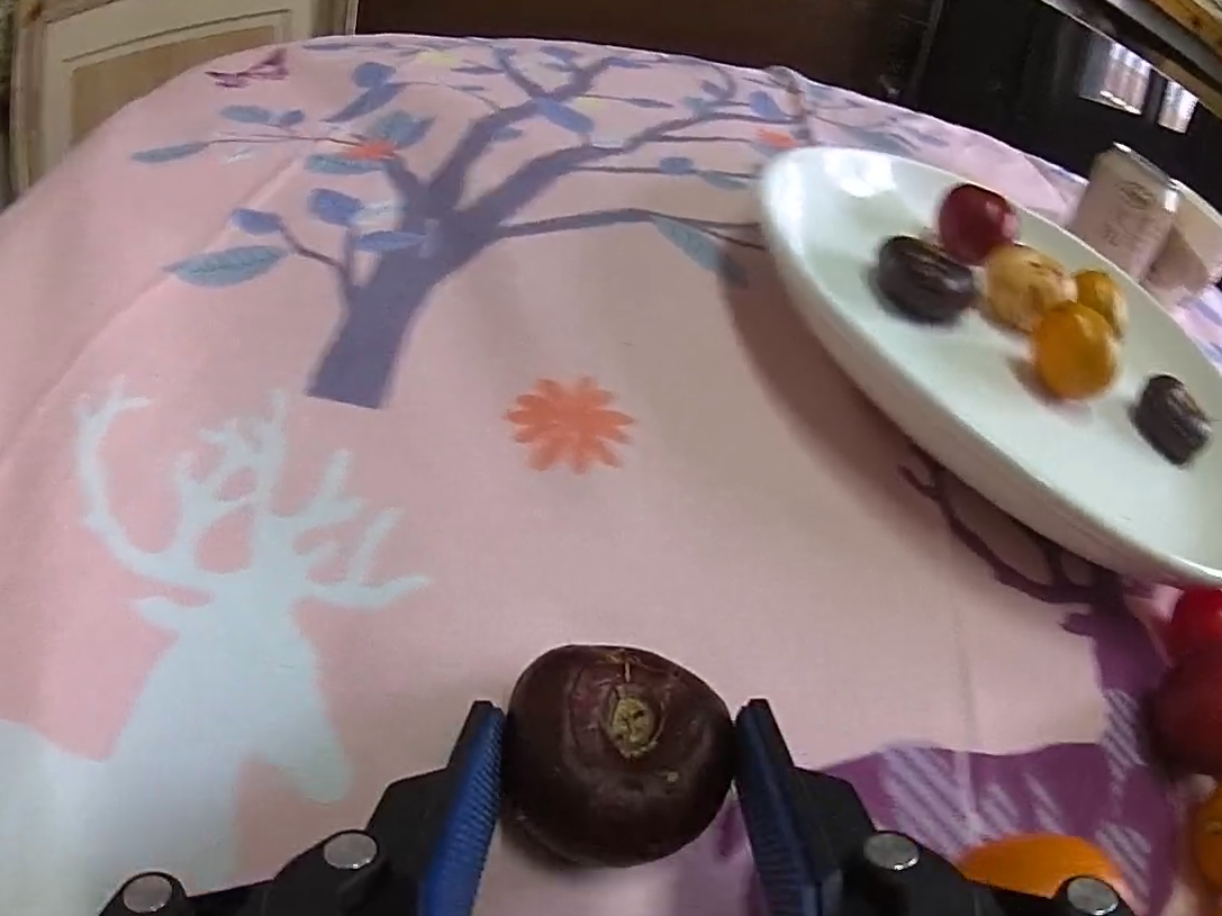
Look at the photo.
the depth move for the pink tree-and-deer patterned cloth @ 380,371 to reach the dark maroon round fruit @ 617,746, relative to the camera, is closer
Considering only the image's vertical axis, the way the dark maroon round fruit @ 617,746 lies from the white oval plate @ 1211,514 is down.
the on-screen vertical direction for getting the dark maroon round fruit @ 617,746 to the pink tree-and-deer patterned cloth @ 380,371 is up
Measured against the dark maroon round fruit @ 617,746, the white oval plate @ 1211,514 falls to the right in the image.
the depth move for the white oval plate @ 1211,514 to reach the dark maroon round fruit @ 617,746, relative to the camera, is closer
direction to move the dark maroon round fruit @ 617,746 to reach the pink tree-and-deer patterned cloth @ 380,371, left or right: left
